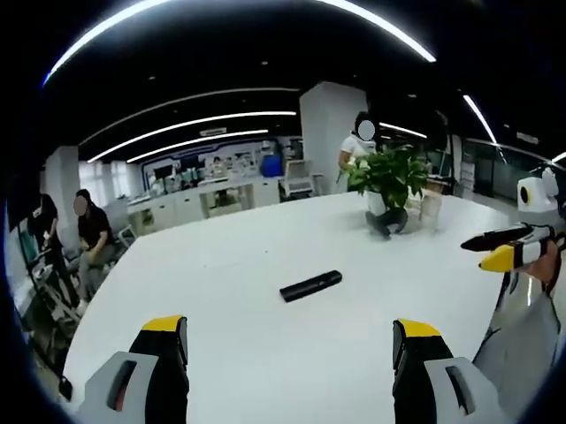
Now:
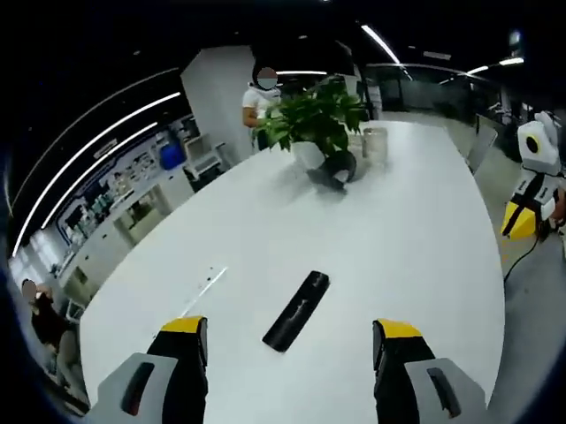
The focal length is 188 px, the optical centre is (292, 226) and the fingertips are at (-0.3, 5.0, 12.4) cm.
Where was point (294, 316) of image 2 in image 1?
[308, 287]
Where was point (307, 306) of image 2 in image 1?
[320, 285]
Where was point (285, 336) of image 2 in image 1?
[295, 295]
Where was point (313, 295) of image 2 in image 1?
[327, 281]
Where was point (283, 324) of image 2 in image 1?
[298, 289]
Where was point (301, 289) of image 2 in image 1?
[321, 275]
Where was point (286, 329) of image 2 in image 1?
[298, 292]
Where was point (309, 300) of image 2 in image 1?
[325, 284]
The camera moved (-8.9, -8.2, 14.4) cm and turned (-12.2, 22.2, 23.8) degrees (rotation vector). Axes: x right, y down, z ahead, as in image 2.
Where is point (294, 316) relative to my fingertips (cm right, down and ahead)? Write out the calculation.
Same point in image 1: (308, 287)
Lens distortion: too large to triangulate
Depth ≈ 26.3 cm
Right of the camera ≈ 0.2 cm
Down from the camera ≈ 13.7 cm
Offset = (right, down, depth) − fingertips = (0.2, 13.7, 26.3) − (-0.3, 5.0, 12.4) = (0.5, 8.7, 13.9) cm
Between the fingers? no
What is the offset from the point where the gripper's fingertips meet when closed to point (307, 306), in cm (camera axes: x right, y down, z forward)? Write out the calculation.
Same point in image 1: (320, 285)
Lens distortion: small
With the camera's turn undone = (320, 285) rotated by (12.2, -22.2, -23.8) degrees = (261, 243)
Parallax in y = 243 − 306 = -63 px
Pixels from centre = 243 − 226 = 17 px
Depth = (focal length × move down − pixels from centre × move ahead) ÷ parallax = (188 × (-8.2) − 17 × 14.4) ÷ (-63) = (-1541.6 − 244.8) ÷ (-63) = -1786.4 ÷ (-63) = 28.4 cm
Right of the camera ≈ 2.4 cm
Down from the camera ≈ 12.9 cm
Offset = (right, down, depth) − fingertips = (2.4, 12.9, 28.4) − (-0.3, 5.0, 12.4) = (2.7, 7.9, 16.0) cm
Between the fingers? no
